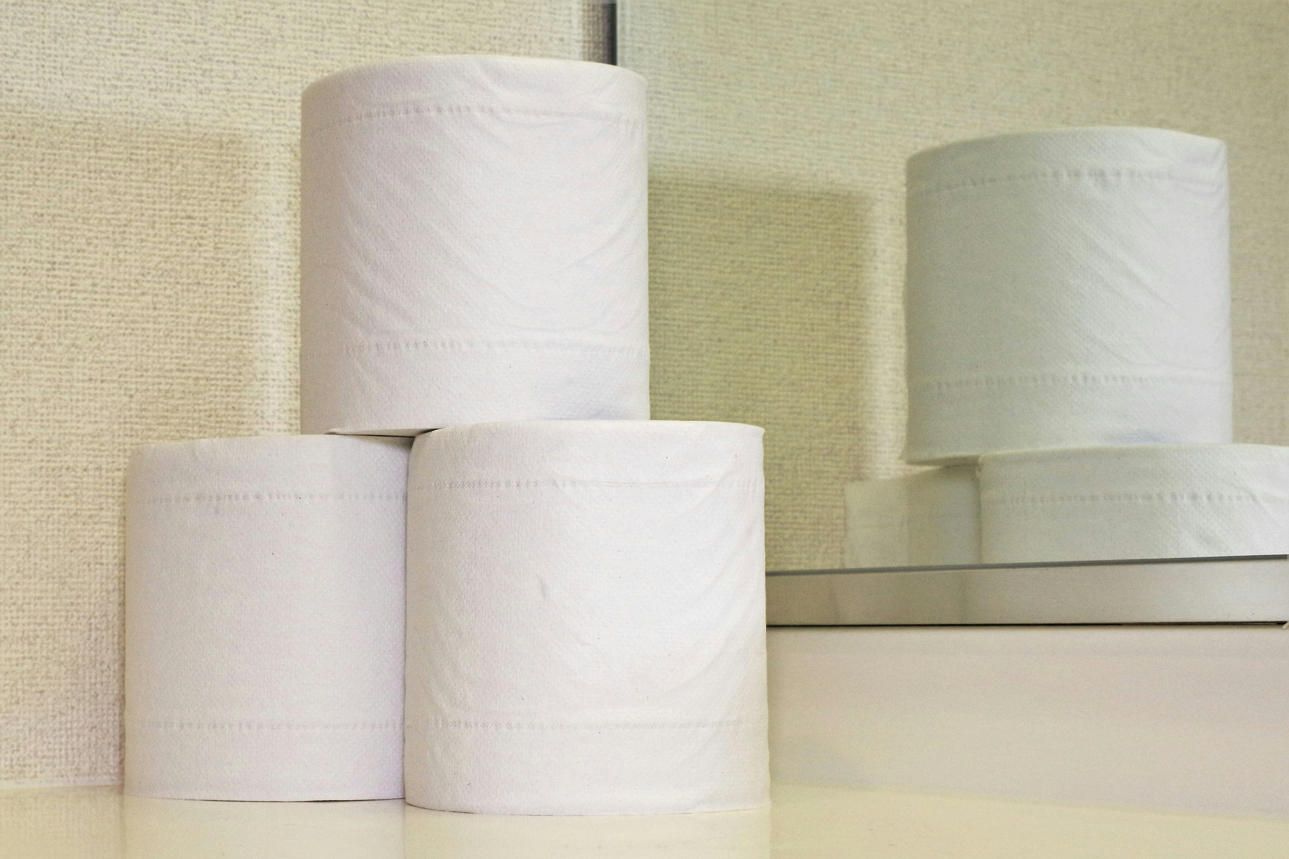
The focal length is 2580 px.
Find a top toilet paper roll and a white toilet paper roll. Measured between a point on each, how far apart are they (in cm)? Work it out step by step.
Top toilet paper roll: at (473, 245), depth ≈ 78.1 cm
White toilet paper roll: at (587, 618), depth ≈ 74.4 cm
Gap across the image ≈ 11.6 cm
Depth gap = 78.1 − 74.4 = 3.7 cm
Distance = √(gap across the image² + depth gap²) = √(11.6² + 3.7²) = 12.2 cm
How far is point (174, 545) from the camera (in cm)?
80.8
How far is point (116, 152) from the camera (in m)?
0.904
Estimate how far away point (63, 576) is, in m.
0.883
